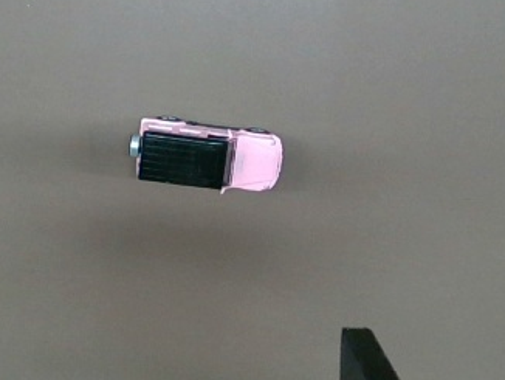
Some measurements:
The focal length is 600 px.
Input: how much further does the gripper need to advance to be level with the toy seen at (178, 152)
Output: 32.6 centimetres
